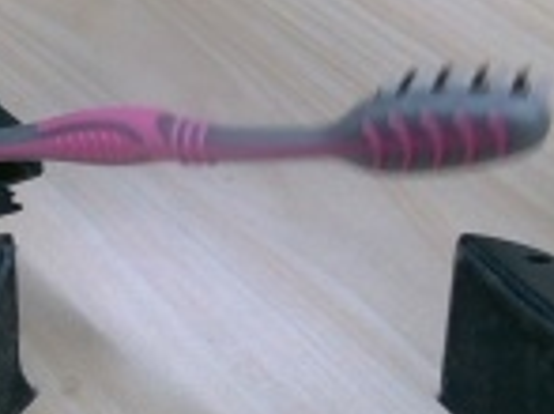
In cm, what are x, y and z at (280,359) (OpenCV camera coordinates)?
(0.0, 4.4, 23.8)

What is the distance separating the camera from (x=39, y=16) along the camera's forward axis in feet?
1.059

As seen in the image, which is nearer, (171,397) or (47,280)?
(171,397)

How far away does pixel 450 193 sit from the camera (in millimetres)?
265

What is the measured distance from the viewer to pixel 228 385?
23.4 cm

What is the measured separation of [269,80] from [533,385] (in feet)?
0.717

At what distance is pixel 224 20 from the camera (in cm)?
31.2

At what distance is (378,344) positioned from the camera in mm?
239

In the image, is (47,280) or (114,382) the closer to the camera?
(114,382)

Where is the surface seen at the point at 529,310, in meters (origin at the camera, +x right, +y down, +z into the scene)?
(0.026, 0.011, 0.089)

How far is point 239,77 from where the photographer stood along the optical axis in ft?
0.975

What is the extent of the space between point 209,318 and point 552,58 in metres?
0.146

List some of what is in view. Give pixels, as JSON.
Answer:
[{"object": "toothbrush", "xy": [250, 137]}]

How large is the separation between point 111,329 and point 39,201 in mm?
57

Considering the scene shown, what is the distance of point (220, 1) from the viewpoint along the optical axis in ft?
1.044

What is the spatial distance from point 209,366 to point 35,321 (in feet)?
0.189

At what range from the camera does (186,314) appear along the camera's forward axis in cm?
24.7
